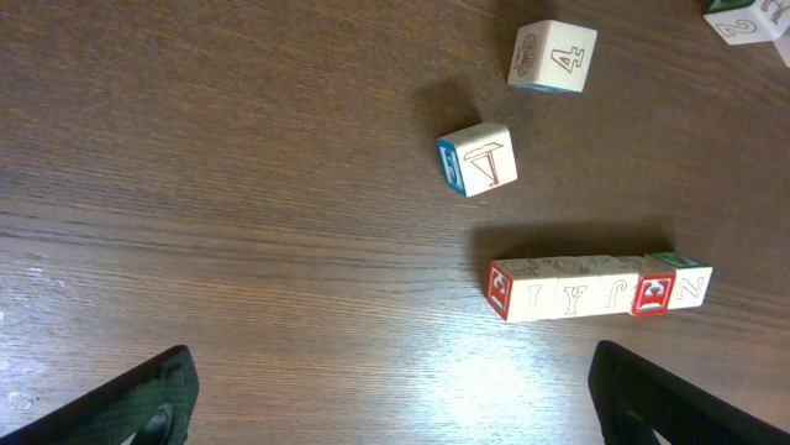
How far does the line drawing seen at <482, 153> sit to either side of the jaws? Report lengths in millimetres. Answer: 45 mm to the right.
How far is the pale block seen at <556, 43> in front of your fingers, counting only the direction they point? Report lengths in millimetres. Answer: 147 mm.
Teleop check — nudging the hand 200 mm forward, would it still be short of the line drawing seen at <482, 153>? Return a boolean. Answer: False
How should I move, left or right, to get my gripper in line with the pale block seen at <556, 43>? Answer: Right.
vertical offset, wrist-cam image, gripper line to the line drawing seen at <482, 153>
Report lengths in millimetres. Answer: 13 mm up.
